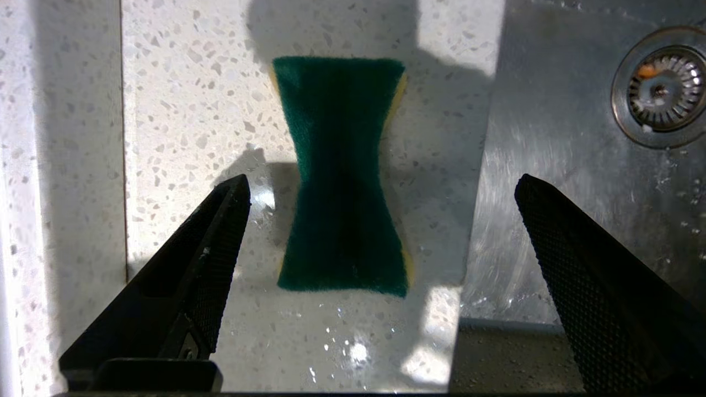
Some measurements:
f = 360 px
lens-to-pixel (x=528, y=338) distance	35 cm
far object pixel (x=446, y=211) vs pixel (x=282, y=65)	Pixel (x=446, y=211)
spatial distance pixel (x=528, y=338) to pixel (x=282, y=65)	36 cm
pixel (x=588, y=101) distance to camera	37 cm
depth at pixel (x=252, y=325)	16 cm
